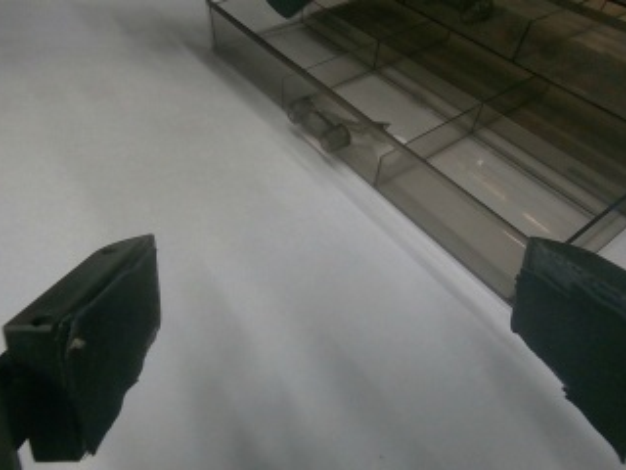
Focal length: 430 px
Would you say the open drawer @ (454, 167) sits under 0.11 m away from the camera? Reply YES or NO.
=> NO
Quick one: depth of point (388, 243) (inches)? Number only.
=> 6.8
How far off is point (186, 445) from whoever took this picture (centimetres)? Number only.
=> 12.0
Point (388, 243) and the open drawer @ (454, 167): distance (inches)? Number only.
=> 2.4
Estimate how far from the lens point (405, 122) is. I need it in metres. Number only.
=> 0.224
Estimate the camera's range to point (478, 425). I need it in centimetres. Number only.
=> 13.0
